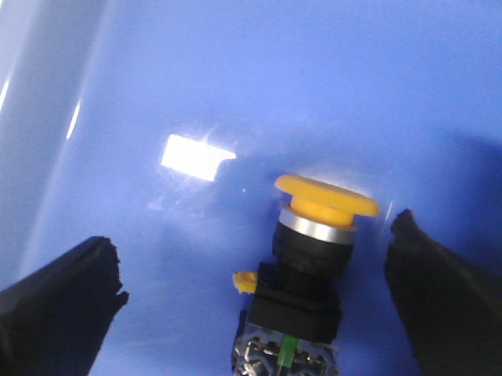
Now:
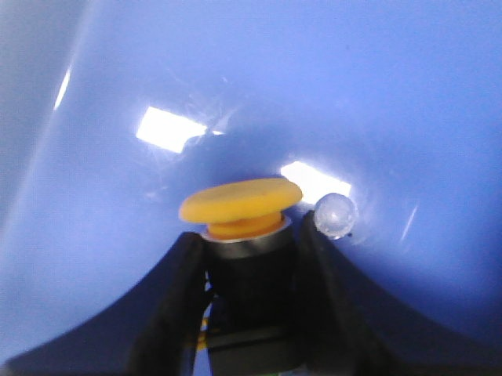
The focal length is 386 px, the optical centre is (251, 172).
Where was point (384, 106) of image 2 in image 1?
[338, 117]
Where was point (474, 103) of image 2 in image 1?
[414, 109]
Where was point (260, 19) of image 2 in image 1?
[231, 55]
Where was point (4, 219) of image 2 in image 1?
[35, 230]
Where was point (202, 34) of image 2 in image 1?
[185, 71]
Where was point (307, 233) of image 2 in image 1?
on the gripper
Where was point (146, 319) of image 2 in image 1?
on the gripper
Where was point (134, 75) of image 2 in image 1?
[133, 107]
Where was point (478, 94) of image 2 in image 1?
[416, 102]
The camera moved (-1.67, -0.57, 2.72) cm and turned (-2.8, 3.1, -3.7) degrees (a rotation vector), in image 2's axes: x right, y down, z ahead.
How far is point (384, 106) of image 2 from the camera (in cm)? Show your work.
Match in image 1: (338, 117)
Lens distortion: small
Corrected for the turn = (338, 117) rotated by (2.8, -3.1, 3.7) degrees = (321, 103)
Shift in x = 321 - 384 = -63 px
Pixels from centre = 321 - 251 = 70 px
Depth = (focal length * move right - pixels from centre * move ahead) / shift = (386 * (-1.67) - 70 * 2.72) / (-63) = (-644.62 - 190.4) / (-63) = -835.02 / (-63) = 13.3 cm
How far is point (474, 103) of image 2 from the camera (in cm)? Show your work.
Match in image 1: (414, 109)
Lens distortion: small
Corrected for the turn = (414, 109) rotated by (2.8, -3.1, 3.7) degrees = (395, 101)
Shift in x = 395 - 474 = -79 px
Pixels from centre = 395 - 251 = 144 px
Depth = (focal length * move right - pixels from centre * move ahead) / shift = (386 * (-1.67) - 144 * 2.72) / (-79) = (-644.62 - 391.68) / (-79) = -1036.3 / (-79) = 13.1 cm
